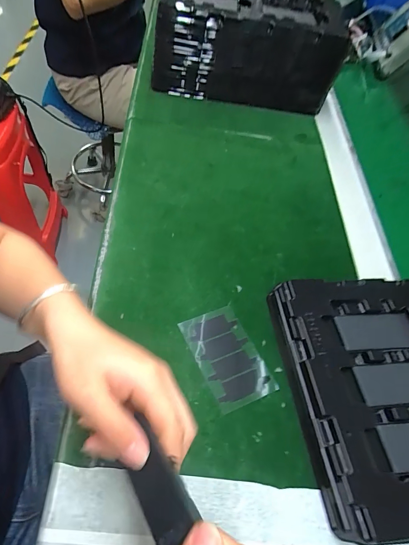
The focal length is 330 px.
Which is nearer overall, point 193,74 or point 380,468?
point 380,468

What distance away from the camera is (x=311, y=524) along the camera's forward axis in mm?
250

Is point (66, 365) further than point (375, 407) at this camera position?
No

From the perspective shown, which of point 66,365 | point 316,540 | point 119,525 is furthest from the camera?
point 316,540

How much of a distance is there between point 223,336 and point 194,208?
0.178 metres

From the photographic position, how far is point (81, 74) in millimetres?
997

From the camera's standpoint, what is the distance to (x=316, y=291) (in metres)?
0.344

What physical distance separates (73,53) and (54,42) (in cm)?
7.1

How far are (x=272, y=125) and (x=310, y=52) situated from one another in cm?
10.1

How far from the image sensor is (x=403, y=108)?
0.782m

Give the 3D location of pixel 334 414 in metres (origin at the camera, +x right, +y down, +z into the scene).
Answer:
(0.102, 0.117, 0.271)

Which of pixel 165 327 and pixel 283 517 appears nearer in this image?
pixel 283 517

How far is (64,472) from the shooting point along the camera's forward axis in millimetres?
227

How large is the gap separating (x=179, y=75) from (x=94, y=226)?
91.8cm

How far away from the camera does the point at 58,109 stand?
1088mm

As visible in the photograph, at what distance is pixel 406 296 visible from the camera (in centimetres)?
36.6

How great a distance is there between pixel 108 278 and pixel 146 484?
0.212 m

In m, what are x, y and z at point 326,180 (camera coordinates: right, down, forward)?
(0.171, -0.129, 0.523)

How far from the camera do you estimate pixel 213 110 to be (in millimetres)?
574

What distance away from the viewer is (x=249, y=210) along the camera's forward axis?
44.4 cm

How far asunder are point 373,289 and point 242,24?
0.416 metres

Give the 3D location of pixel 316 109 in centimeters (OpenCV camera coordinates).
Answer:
(17.6, -26.2, 59.9)

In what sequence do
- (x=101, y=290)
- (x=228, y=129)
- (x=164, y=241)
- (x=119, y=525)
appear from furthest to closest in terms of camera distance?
(x=228, y=129) > (x=164, y=241) > (x=101, y=290) > (x=119, y=525)
